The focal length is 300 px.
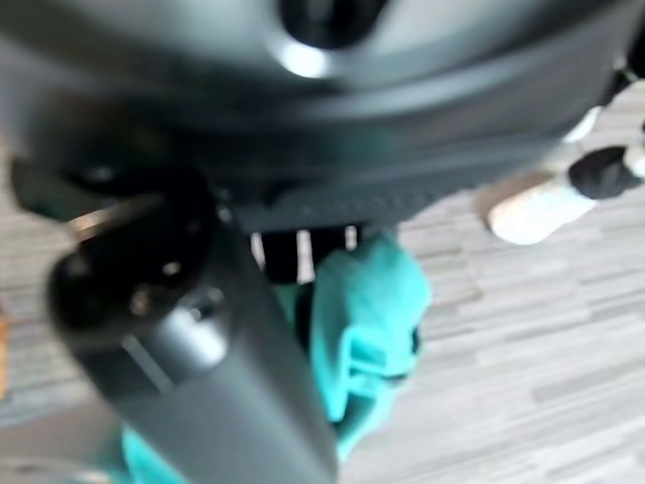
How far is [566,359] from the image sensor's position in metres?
0.715

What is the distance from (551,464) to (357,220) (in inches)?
35.51

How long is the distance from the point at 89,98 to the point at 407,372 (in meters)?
0.102

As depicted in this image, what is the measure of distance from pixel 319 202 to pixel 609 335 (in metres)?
0.985

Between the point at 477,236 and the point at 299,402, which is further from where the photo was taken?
the point at 477,236

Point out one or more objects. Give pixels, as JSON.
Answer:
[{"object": "teal cloth", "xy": [364, 324]}]

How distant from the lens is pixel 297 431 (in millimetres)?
75

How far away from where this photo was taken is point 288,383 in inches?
2.85

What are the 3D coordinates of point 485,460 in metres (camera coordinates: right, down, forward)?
(0.351, 0.447, 0.654)

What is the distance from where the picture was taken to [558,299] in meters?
0.734

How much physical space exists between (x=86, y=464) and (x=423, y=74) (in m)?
0.134

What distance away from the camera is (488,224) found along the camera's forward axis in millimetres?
742

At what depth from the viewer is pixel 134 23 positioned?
4.0 centimetres

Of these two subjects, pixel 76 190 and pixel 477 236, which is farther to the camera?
pixel 477 236

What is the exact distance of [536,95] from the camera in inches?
2.06

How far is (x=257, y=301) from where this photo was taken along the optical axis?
0.065m

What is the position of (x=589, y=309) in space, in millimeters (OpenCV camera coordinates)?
(648, 138, 738)

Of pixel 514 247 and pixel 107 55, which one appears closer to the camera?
pixel 107 55
